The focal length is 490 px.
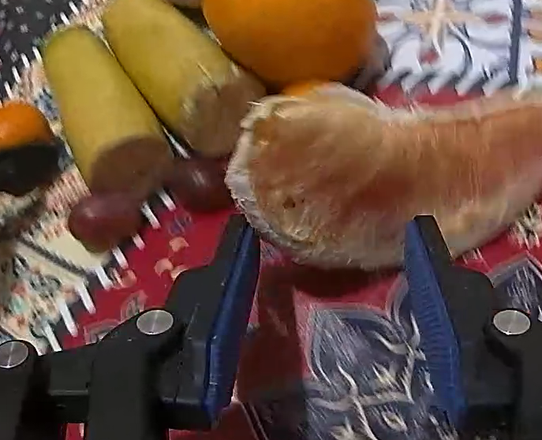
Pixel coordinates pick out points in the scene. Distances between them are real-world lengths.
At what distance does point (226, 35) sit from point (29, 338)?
0.127m

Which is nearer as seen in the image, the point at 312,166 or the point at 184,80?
the point at 312,166

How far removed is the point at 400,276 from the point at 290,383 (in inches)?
1.69

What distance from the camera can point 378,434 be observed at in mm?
115

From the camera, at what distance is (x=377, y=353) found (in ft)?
0.410

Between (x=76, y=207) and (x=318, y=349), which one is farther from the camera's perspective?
(x=76, y=207)

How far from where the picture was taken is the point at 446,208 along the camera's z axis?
0.129 meters

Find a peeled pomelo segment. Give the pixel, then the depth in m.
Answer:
(405, 166), 0.122 m

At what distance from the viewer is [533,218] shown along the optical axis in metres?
0.134

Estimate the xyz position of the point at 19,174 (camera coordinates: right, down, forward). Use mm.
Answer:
(-101, -13, 178)

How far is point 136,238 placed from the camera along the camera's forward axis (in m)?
0.170

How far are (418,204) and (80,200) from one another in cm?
11.5

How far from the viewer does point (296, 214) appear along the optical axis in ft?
0.394

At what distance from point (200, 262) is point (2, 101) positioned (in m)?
0.178

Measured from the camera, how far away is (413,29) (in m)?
0.181

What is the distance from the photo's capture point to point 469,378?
0.235 ft

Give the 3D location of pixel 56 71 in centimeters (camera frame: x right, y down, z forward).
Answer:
(-10.2, -6.4, 20.5)
